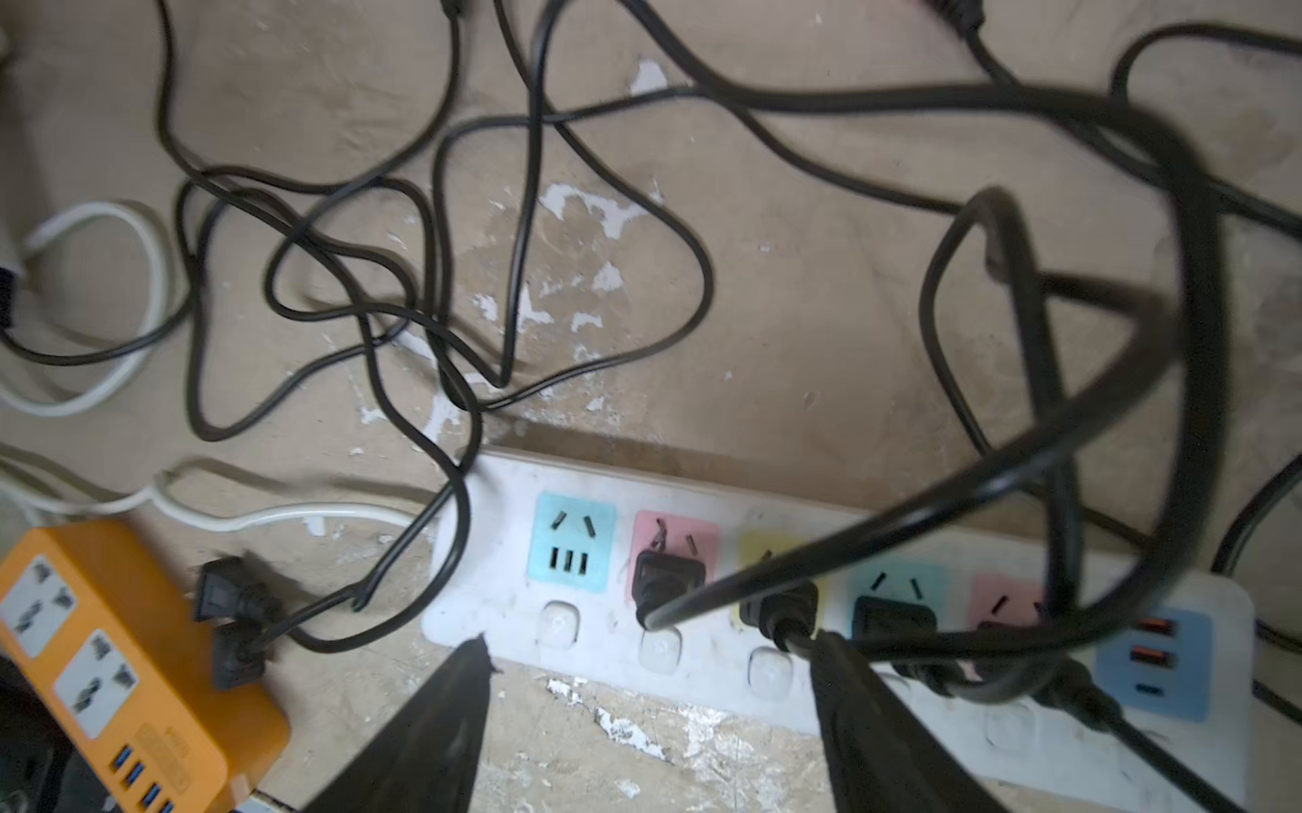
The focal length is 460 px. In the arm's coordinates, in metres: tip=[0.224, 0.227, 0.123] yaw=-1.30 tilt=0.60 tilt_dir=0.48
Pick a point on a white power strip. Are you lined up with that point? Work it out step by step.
White power strip: pixel (506, 613)
Going straight down, the gripper lands at: (677, 580)
Error right in the image ≈ -0.072 m
Error up in the image ≈ -0.019 m
Image right, in the arm's axes = (cos(yaw), sin(yaw)) = (cos(-1.30), sin(-1.30)) = (0.267, -0.964)
Image up, in the arm's axes = (-sin(yaw), cos(yaw)) = (0.964, 0.267)
Move = error right × image right + error up × image up = -0.072 × (0.267, -0.964) + (-0.019) × (0.964, 0.267) = (-0.038, 0.064) m
Goal = tip + move = (0.224, 0.227) + (-0.038, 0.064) = (0.186, 0.291) m
Length of the move = √((-0.038)² + 0.064²) = 0.074 m
Lined up (within 0.02 m)? 0.074 ≥ 0.02, so no
